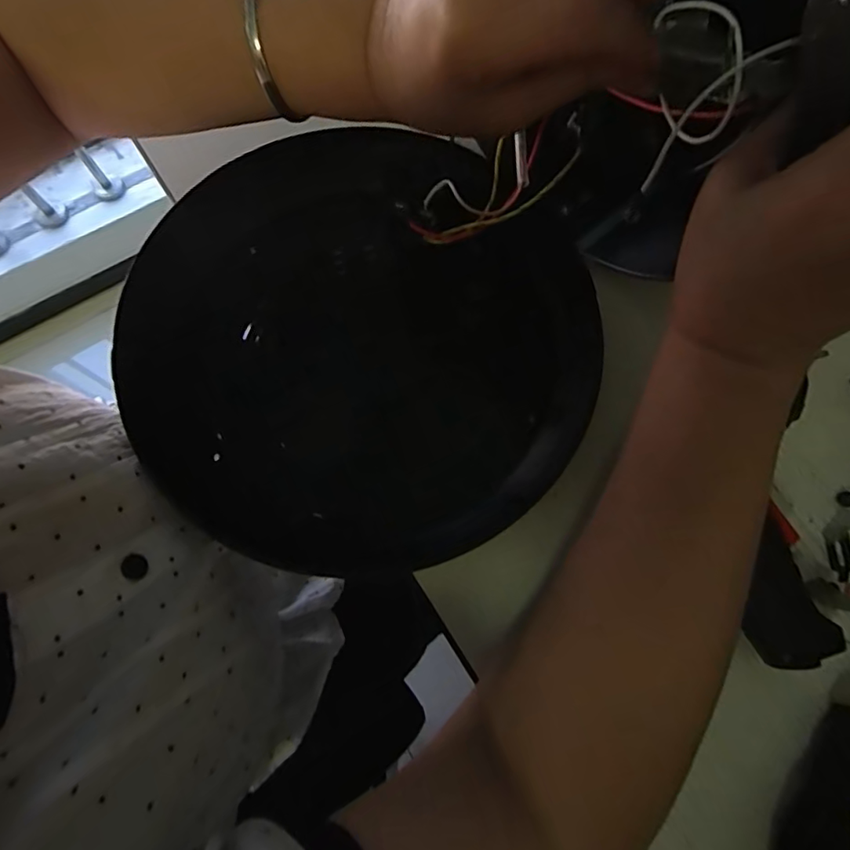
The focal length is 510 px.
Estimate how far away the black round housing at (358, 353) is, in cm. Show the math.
Edge pixels: (112, 353), (601, 353)
True size ~ 28.4 cm
Apparent size = 601 - 112 = 489 px
Distance = focal length * true size / apparent size = 510 * 28.4 / 489 = 29.6 cm
